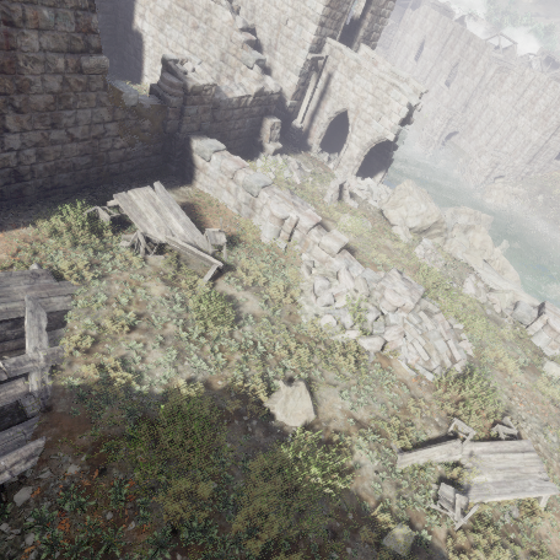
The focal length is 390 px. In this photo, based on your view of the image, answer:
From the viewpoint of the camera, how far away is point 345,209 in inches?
696

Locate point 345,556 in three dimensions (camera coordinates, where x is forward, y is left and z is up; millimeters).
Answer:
(6781, -1185, -4926)

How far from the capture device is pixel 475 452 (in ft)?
30.1

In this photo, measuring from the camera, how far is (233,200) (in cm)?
1445

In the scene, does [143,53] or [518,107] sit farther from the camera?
[518,107]

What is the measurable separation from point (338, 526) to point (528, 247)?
1193 inches

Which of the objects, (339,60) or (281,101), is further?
(281,101)

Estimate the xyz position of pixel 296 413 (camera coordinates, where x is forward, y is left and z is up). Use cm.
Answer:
(872, -40, -300)

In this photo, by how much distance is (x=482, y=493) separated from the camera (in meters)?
8.23

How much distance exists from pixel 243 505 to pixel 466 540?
465cm

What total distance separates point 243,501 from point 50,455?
3387mm

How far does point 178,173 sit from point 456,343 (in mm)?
11753

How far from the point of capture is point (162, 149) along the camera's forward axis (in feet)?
47.9

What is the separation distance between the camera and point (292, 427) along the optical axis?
8.52 m

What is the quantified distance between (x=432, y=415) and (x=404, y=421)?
95cm

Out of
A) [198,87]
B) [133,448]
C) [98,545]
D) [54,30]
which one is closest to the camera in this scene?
[98,545]

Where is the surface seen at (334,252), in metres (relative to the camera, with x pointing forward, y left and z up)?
(12.75, -1.83, 0.88)

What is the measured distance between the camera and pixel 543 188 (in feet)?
124

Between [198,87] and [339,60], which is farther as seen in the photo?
[339,60]

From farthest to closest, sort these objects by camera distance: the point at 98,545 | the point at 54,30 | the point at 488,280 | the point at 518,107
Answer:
the point at 518,107
the point at 488,280
the point at 54,30
the point at 98,545

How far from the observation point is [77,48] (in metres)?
10.2

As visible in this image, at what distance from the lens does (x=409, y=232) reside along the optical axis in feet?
57.1

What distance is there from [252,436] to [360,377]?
339cm
